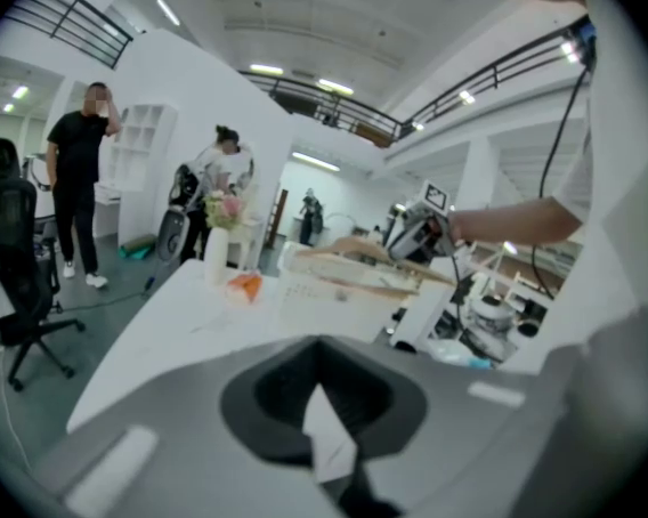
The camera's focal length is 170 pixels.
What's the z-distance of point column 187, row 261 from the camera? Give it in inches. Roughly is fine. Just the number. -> 23
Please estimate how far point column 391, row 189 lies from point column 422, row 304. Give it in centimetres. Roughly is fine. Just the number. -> 407
